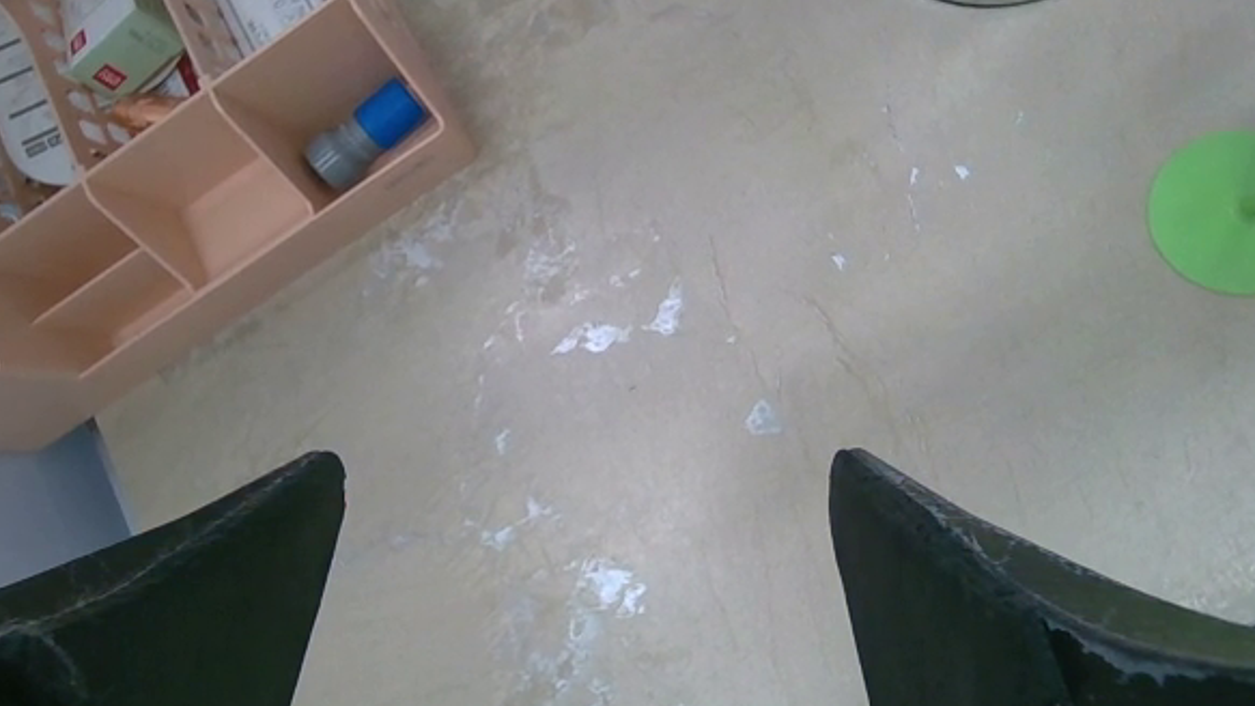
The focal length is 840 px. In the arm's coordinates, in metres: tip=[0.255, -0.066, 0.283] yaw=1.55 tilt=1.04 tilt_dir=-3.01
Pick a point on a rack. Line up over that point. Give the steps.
Rack: pixel (72, 289)
Where the gripper would land: (747, 480)
Offset right in the picture ~ -0.360 m
Offset up in the picture ~ 0.104 m
Picture right, in the arm's axes = (cos(yaw), sin(yaw)) = (cos(1.55), sin(1.55)) = (0.021, 1.000)
Picture up, in the arm's axes = (-sin(yaw), cos(yaw)) = (-1.000, 0.021)
Move = offset right * picture right + offset up * picture up = -0.360 * (0.021, 1.000) + 0.104 * (-1.000, 0.021) = (-0.112, -0.358) m
Goal = tip + move = (0.255, -0.066) + (-0.112, -0.358) = (0.143, -0.424) m
Length of the move = sqrt((-0.112)**2 + (-0.358)**2) = 0.375 m
Lined up before the move (within 0.02 m)? 0.375 >= 0.02, so no
